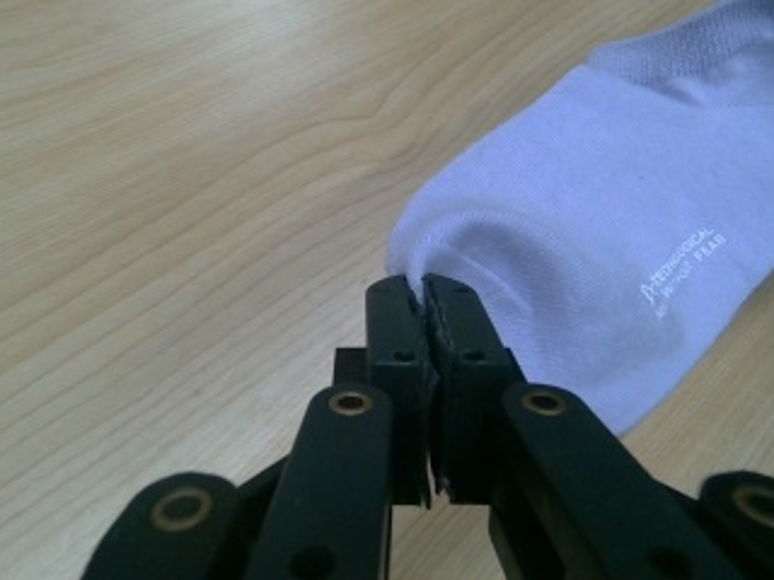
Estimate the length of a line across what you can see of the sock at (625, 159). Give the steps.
True span ~ 8.0 cm
Edge pixels: (556, 88), (752, 288)
Span in pixels = sqrt((752 - 556)**2 + (288 - 88)**2) = 280 px
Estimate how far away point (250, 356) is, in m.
0.180
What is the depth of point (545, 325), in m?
0.108
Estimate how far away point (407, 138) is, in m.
0.228
